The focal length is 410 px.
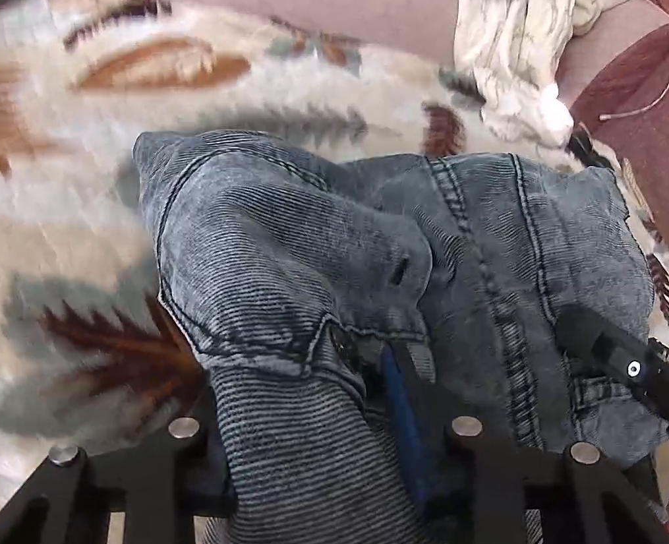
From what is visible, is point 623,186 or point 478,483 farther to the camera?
point 623,186

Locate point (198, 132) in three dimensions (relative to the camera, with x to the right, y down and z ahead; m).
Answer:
(-0.103, -0.105, 0.281)

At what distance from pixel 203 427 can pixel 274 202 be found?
0.081m

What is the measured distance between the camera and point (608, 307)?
6.28 inches

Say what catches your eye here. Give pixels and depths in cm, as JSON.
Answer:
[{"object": "cream garment", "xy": [531, 16], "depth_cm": 47.1}, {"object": "grey-blue jeans", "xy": [321, 268], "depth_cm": 13.7}]

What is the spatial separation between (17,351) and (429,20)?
58.7 centimetres

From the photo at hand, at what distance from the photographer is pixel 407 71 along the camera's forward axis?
0.472 metres

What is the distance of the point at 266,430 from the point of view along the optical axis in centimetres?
8.6

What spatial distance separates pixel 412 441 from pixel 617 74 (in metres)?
0.863

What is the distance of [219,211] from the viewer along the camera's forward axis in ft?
0.422

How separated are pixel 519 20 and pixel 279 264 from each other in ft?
1.988

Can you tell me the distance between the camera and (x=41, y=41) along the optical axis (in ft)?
0.898

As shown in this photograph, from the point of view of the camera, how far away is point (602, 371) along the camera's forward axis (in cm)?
13.9

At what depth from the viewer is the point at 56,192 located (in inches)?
8.16

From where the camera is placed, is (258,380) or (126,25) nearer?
(258,380)

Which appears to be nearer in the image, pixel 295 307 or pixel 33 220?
pixel 295 307

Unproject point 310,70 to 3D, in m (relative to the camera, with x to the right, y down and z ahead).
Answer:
(-0.024, -0.214, 0.393)

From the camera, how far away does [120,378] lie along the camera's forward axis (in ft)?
0.561
